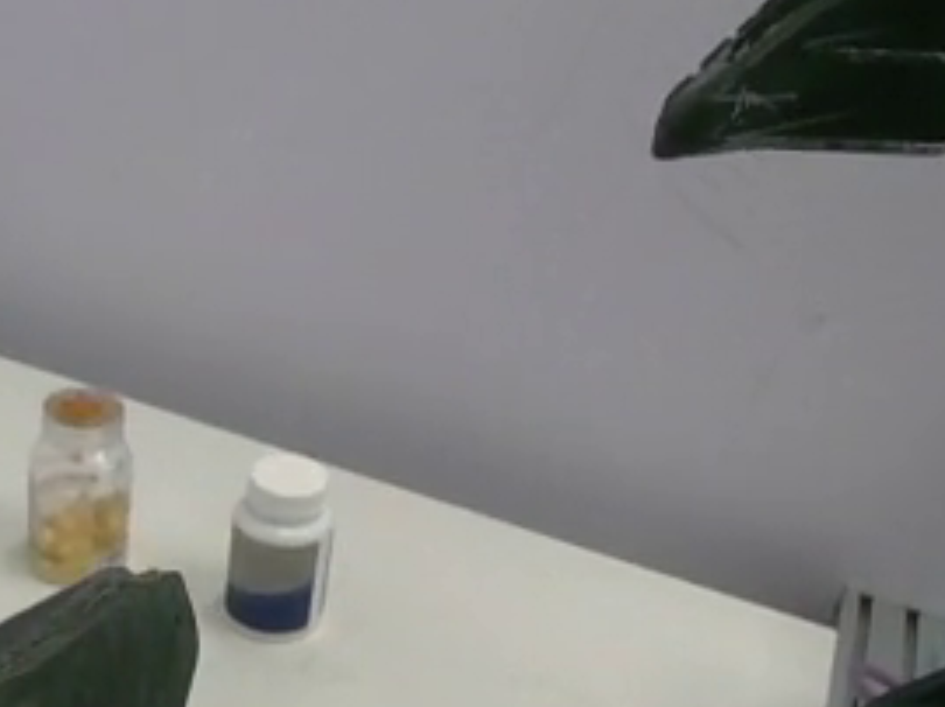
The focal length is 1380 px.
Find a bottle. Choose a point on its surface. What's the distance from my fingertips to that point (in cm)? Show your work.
Where the fingertips would meet: at (579, 597), depth ≈ 14.9 cm
Bottle: at (82, 460), depth ≈ 68.2 cm
Ahead = object depth - fingertip depth = 68.2 - 14.9 = 53.3 cm
Right of the fingertips ≈ -24.7 cm
Down from the fingertips ≈ -0.3 cm
Distance = √(ahead² + right² + down²) = √(53.3² + (-24.7)² + (-0.3)²) = 58.7 cm
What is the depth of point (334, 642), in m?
0.712
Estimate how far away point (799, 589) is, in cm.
87.7
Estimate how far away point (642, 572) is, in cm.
83.1
